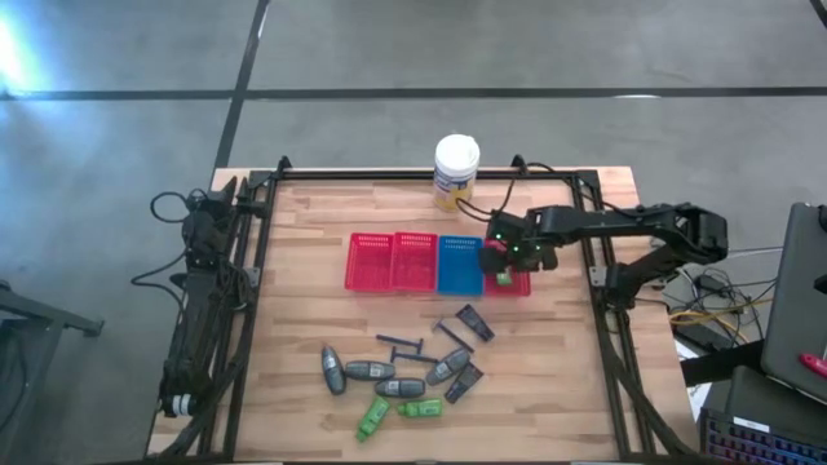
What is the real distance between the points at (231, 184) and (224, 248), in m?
0.178
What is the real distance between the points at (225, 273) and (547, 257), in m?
0.714
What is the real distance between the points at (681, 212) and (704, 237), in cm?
5.2
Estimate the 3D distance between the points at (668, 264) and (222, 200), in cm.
89.7
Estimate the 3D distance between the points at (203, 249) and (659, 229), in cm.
84.8
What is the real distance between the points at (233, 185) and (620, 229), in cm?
84.7
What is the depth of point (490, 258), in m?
0.915
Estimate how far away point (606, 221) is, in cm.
72.5
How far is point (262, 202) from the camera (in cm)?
93.3
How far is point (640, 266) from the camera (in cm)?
83.7
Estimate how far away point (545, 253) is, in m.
0.951
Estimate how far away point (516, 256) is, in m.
0.903
